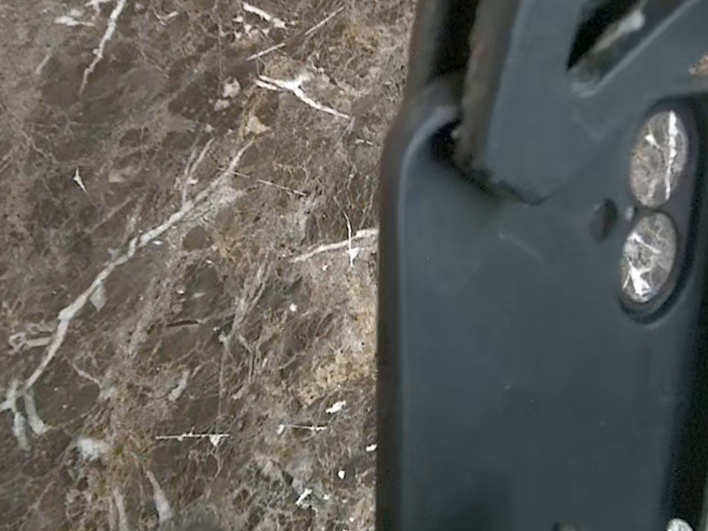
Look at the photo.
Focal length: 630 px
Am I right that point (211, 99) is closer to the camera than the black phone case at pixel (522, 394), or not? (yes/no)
No
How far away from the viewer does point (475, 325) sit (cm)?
About 10 cm
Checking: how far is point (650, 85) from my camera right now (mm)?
About 81 mm
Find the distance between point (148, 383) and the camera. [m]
About 0.33 m
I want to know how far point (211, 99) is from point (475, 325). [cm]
About 36 cm
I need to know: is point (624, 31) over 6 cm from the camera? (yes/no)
Yes
